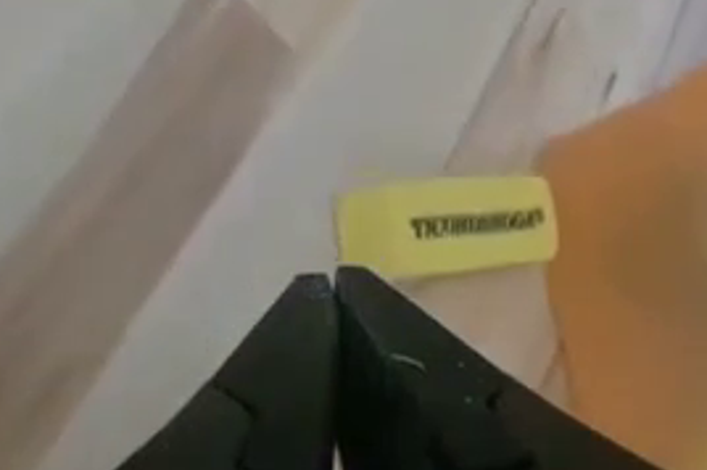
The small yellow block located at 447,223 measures two centimetres across.
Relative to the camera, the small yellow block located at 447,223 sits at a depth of twenty-one centimetres.
